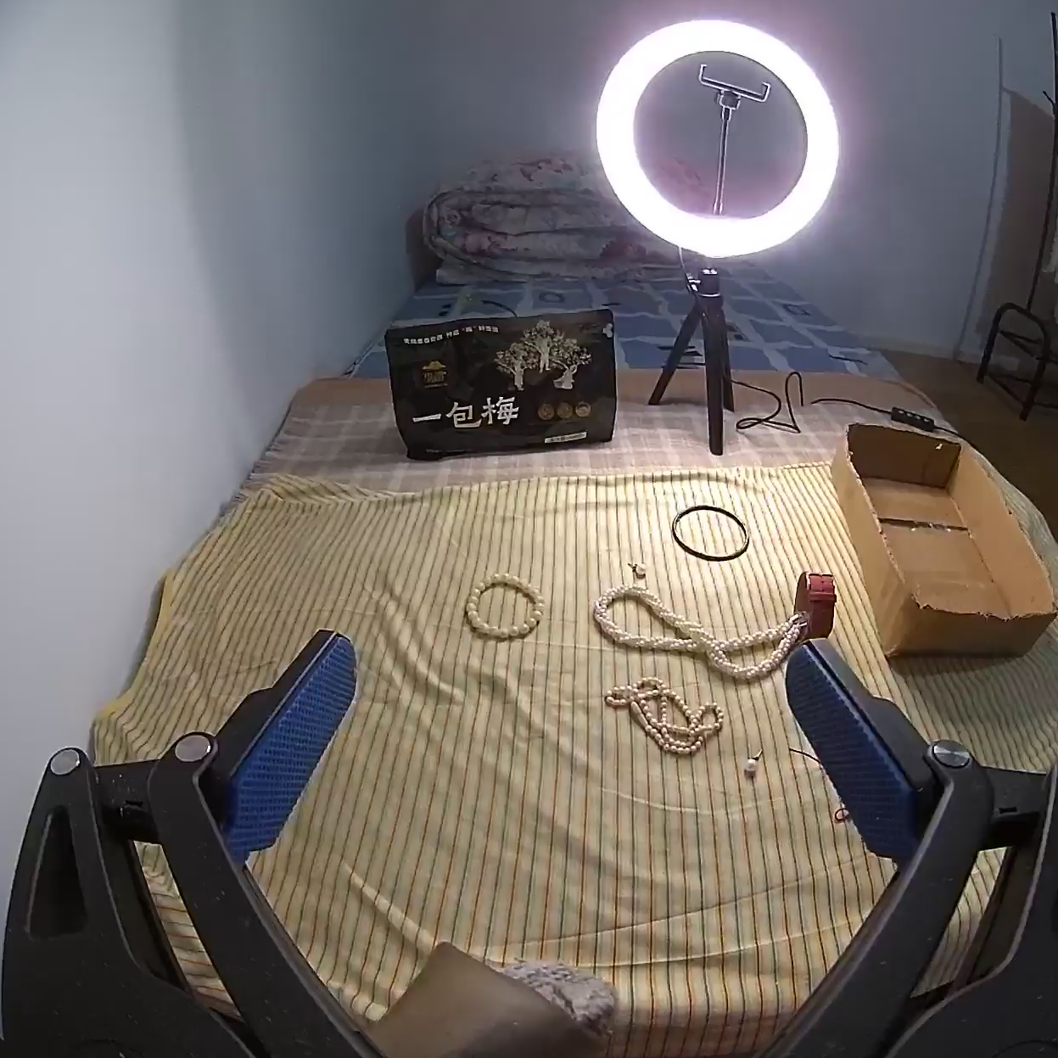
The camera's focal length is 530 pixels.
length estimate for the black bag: 238 millimeters
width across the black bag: 142 millimeters
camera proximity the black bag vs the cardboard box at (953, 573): the cardboard box
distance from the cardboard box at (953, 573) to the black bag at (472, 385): 521 millimeters
